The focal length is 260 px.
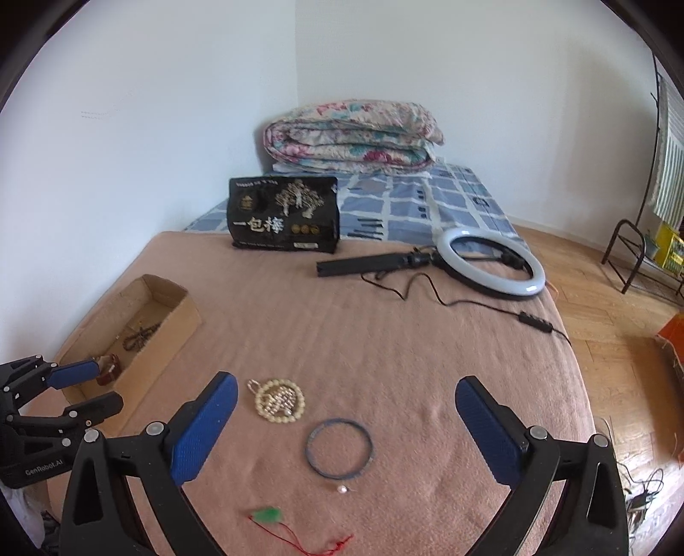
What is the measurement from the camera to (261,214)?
0.495 m

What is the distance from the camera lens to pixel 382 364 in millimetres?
324

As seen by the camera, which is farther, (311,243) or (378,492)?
(311,243)

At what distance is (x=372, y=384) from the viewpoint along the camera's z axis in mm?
302

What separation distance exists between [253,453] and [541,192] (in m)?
1.841

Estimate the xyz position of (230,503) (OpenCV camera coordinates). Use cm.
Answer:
(-11.6, 20.9, 18.8)

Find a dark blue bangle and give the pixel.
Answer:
(339, 447)

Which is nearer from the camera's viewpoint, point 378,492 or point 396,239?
point 378,492

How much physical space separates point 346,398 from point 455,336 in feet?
0.590

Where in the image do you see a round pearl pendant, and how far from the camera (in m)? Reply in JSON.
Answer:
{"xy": [342, 489], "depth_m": 0.207}

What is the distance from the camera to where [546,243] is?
4.057 feet

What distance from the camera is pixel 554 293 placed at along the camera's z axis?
43.7 centimetres

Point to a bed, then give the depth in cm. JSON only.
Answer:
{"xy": [384, 324], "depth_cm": 37.6}

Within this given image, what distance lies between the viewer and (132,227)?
20.11 inches

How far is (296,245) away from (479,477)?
0.484 m

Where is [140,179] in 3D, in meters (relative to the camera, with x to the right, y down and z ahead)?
(-0.545, -0.315, 0.493)

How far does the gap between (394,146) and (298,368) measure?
3.115 feet

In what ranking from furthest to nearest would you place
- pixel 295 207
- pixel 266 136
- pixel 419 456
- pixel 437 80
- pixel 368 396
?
1. pixel 437 80
2. pixel 266 136
3. pixel 295 207
4. pixel 368 396
5. pixel 419 456

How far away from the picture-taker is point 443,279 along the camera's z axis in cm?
45.1

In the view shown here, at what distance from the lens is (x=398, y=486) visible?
0.680 ft
